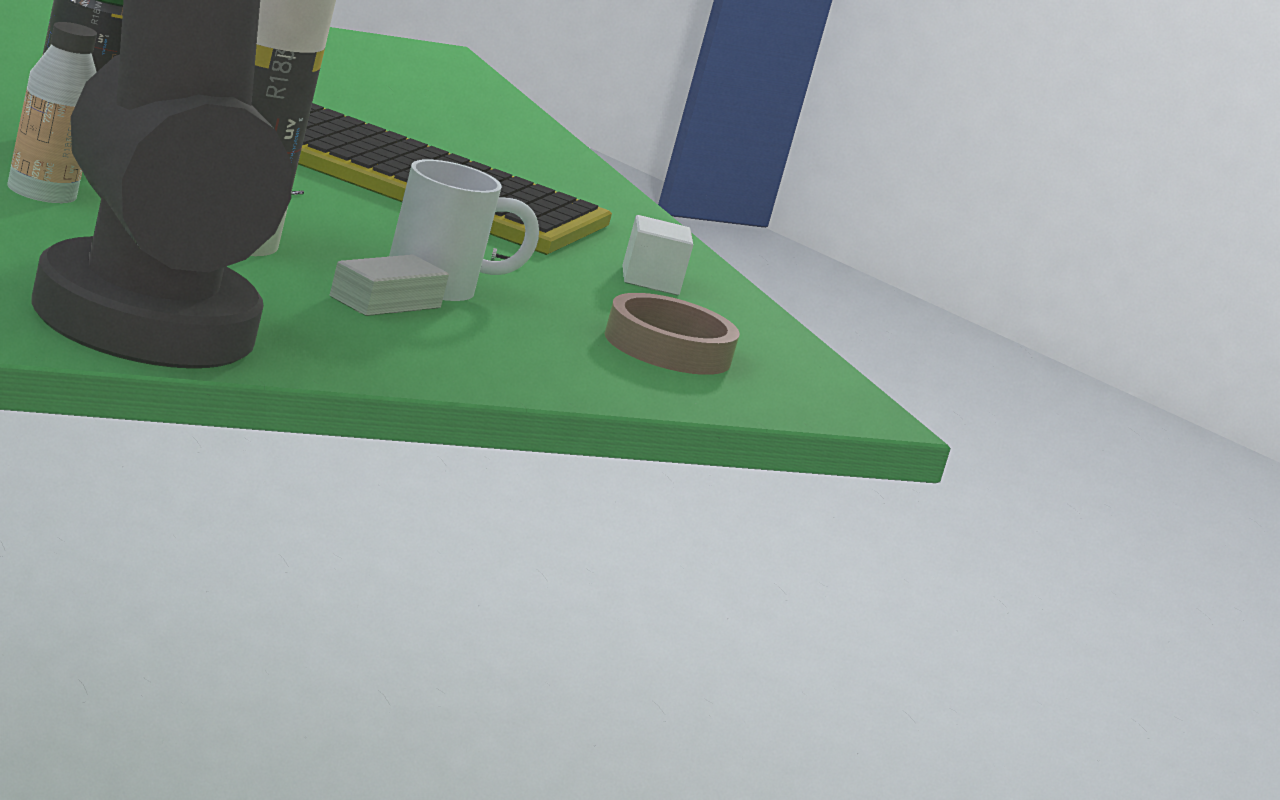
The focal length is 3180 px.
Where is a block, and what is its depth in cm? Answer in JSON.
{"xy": [389, 285], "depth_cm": 216.8}
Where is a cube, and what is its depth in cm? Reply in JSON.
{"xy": [657, 255], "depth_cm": 238.8}
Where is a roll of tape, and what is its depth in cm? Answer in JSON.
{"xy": [671, 333], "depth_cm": 222.5}
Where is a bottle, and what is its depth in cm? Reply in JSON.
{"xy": [49, 118], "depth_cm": 219.7}
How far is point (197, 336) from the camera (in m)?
1.969
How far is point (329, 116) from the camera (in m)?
2.557
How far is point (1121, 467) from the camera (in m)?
4.875
